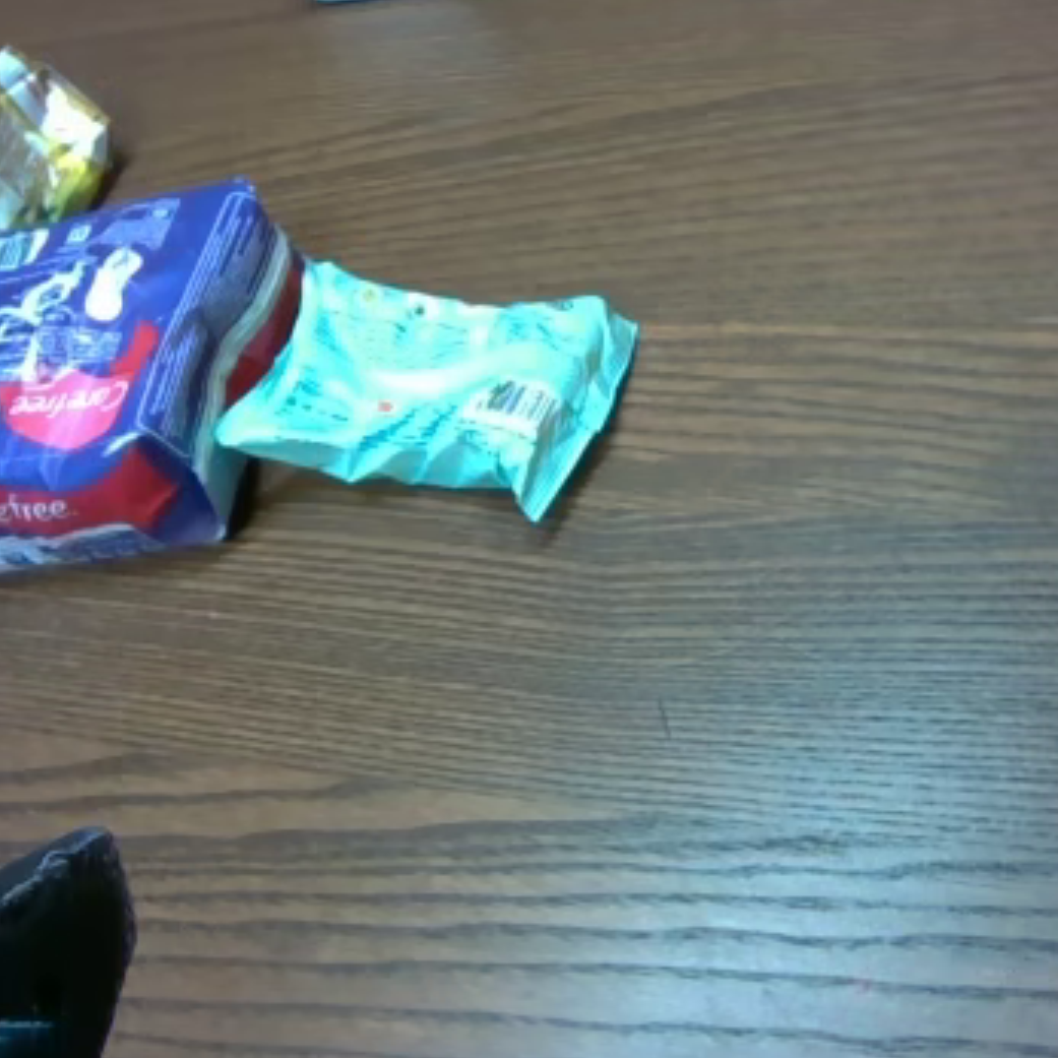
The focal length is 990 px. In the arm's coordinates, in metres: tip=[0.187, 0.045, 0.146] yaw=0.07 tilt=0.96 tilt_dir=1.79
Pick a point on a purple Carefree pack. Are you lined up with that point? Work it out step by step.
Purple Carefree pack: at (65, 379)
Where the gripper would land if lowered straight down: (735, 1002)
Error right in the image ≈ -0.192 m
Error up in the image ≈ 0.170 m
Image right, in the arm's axes = (cos(yaw), sin(yaw)) = (cos(0.07), sin(0.07)) = (0.998, 0.070)
Image up, in the arm's axes = (-sin(yaw), cos(yaw)) = (-0.070, 0.998)
Move = error right * image right + error up * image up = -0.192 * (0.998, 0.070) + 0.170 * (-0.070, 0.998) = (-0.204, 0.156) m
Target = tip + move = (0.187, 0.045) + (-0.204, 0.156) = (-0.017, 0.201) m
Length of the move = sqrt((-0.204)^2 + 0.156^2) = 0.257 m
Lined up (within 0.02 m)? 0.257 >= 0.02, so no
